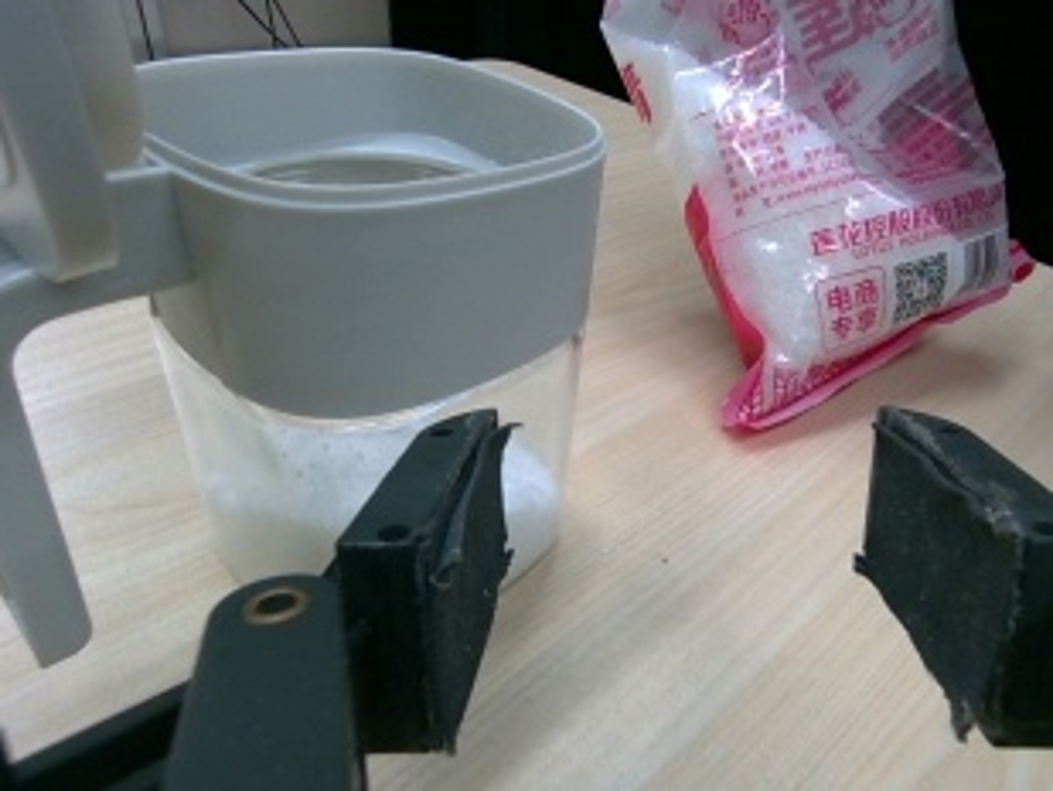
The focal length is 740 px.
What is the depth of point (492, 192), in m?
0.11
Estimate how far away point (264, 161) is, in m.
0.15
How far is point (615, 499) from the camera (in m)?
0.21
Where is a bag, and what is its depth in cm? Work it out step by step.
Position in the image: (836, 168)
Opposite edges: (688, 214), (984, 123)
Size in the image = √((984 − 688)² + (214 − 123)²) = 310 px
True size ≈ 10.9 cm
Depth = focal length × true size ÷ size in the image = 740 × 10.9 ÷ 310 = 26.0 cm
